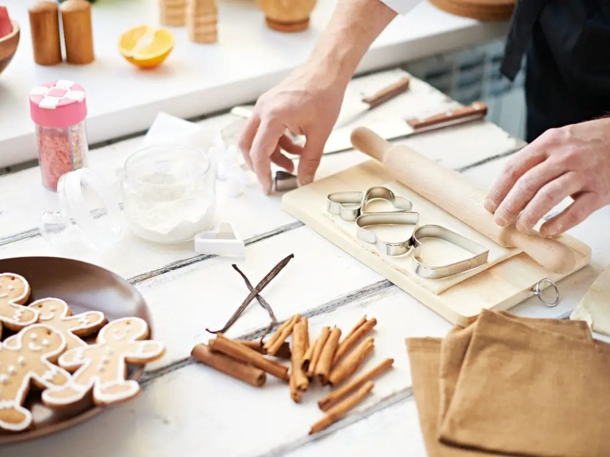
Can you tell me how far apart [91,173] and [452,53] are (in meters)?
1.08

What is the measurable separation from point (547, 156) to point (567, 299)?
205 millimetres

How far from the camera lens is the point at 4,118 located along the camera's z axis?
1.36 metres

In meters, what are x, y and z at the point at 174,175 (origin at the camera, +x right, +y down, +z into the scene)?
(-0.21, -0.09, 1.20)

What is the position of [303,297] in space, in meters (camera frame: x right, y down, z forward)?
(0.00, 0.10, 1.05)

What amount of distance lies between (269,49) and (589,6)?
2.18 ft

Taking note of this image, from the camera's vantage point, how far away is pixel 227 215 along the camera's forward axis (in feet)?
4.02

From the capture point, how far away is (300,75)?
1.28 meters

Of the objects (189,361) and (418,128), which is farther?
(418,128)

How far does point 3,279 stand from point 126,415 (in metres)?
0.25

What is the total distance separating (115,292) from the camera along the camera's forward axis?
38.6 inches

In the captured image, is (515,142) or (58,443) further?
(515,142)

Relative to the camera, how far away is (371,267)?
1112 millimetres

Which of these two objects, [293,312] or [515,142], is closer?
[293,312]

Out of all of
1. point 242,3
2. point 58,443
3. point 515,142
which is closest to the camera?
point 58,443

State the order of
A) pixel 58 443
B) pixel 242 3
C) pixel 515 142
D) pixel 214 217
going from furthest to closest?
1. pixel 242 3
2. pixel 515 142
3. pixel 214 217
4. pixel 58 443

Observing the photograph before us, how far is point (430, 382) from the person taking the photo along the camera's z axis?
0.90m

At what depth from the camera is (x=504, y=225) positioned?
42.8 inches

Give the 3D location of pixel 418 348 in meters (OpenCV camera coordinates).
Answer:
(0.14, 0.15, 0.95)

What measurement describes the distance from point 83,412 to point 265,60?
38.9 inches

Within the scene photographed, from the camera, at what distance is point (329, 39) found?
133 centimetres

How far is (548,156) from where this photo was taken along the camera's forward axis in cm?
107

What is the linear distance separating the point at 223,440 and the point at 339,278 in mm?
334
